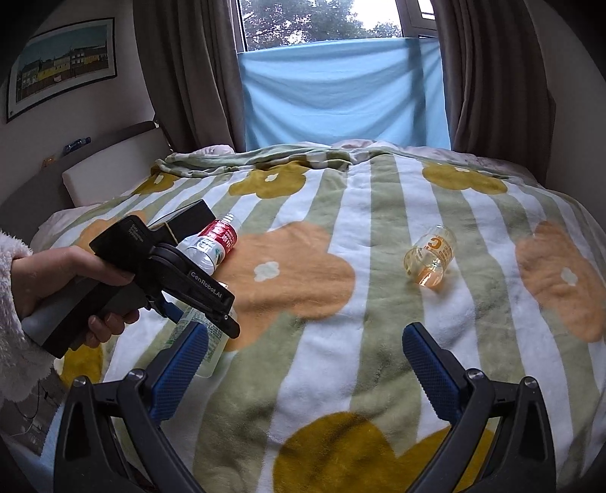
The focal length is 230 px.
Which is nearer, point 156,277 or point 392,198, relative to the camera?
point 156,277

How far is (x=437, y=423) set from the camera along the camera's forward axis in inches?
5.71

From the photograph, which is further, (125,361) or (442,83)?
(442,83)

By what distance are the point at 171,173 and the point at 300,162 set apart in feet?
1.824

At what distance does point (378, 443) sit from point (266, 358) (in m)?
0.147

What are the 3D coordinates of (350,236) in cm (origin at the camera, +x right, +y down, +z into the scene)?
(8.1, -3.7, 39.7)

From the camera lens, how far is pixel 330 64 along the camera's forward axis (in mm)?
845

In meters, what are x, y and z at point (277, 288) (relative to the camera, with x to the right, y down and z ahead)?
(-0.036, 0.041, 0.322)

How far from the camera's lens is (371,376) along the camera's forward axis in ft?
0.654

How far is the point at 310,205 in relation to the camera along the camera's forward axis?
0.512m

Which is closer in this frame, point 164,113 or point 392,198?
point 392,198

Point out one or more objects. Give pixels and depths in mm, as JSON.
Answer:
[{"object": "blanket", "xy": [341, 341], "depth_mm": 238}]

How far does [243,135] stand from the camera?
3.645ft

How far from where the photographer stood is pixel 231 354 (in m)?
0.246

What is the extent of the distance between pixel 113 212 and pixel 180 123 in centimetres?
74.5

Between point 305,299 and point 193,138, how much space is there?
1.286 m

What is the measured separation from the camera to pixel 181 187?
737mm

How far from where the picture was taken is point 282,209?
514mm
